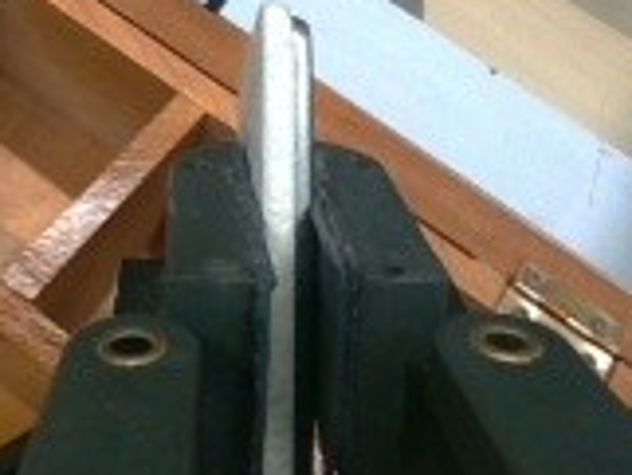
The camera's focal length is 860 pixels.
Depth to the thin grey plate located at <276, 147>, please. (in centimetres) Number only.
9.5

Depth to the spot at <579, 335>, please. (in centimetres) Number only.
18.3

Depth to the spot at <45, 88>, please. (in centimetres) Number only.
21.1

